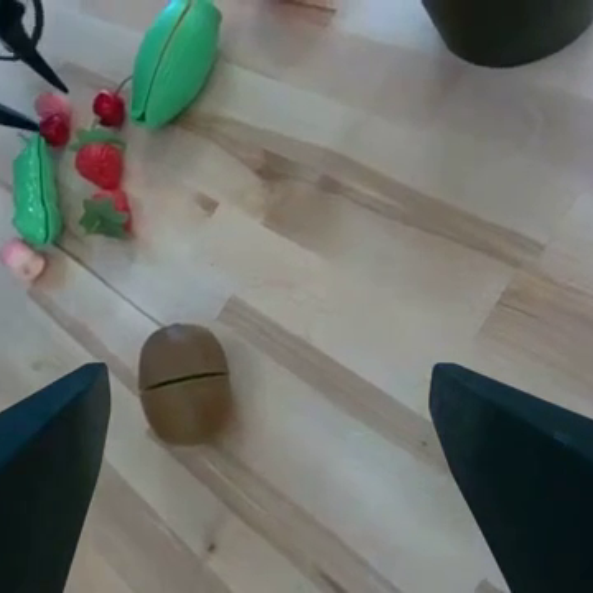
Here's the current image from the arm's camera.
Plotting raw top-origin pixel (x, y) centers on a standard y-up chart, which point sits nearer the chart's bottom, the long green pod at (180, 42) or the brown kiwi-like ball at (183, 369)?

The long green pod.

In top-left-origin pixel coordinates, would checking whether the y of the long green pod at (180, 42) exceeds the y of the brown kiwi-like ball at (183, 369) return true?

No.

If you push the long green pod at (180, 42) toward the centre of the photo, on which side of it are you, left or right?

Left.

